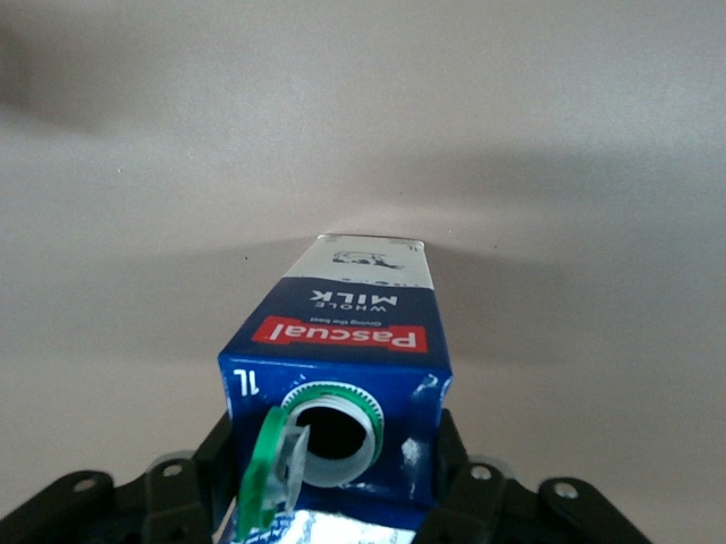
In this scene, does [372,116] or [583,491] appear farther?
[372,116]

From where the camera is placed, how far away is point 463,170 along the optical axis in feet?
0.973

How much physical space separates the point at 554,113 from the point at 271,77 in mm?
185

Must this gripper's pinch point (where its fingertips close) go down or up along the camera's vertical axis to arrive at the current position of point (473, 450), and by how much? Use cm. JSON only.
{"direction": "down", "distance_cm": 8.1}

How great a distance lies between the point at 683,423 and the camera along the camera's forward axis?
346 millimetres

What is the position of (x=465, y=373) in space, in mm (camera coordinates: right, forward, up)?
(77, 340, -75)

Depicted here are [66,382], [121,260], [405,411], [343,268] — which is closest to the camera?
[405,411]

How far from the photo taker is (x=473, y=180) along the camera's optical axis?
29.8cm

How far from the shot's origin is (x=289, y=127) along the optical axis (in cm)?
29.3

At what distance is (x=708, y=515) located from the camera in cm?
36.9

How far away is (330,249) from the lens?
25.7cm

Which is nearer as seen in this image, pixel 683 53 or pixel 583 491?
pixel 583 491

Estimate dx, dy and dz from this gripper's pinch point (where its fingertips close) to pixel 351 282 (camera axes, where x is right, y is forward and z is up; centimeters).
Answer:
(0.3, 3.4, 6.0)

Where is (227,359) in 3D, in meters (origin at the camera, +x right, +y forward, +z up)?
(-0.041, 0.129, -0.024)

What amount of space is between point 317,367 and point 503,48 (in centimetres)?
24.6

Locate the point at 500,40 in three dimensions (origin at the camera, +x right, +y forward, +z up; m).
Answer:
(0.084, 0.272, 0.148)

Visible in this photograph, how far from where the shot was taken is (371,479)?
13.8 centimetres

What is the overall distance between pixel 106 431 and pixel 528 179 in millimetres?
392

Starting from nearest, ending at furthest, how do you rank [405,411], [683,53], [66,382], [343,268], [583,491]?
[583,491], [405,411], [343,268], [683,53], [66,382]

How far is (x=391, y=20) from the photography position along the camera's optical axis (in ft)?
0.892

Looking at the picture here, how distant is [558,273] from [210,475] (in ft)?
0.892

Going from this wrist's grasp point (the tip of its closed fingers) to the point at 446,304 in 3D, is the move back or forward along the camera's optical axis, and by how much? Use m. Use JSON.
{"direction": "forward", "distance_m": 0.160}

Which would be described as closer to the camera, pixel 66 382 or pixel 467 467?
pixel 467 467

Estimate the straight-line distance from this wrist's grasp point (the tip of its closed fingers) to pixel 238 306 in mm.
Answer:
193

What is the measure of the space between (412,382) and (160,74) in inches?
10.70

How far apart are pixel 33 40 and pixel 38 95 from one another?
3.3 centimetres

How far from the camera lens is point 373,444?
129 millimetres
